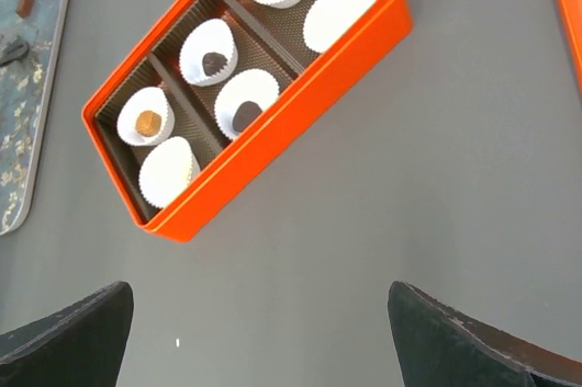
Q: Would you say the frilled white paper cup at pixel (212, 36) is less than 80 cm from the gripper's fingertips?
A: yep
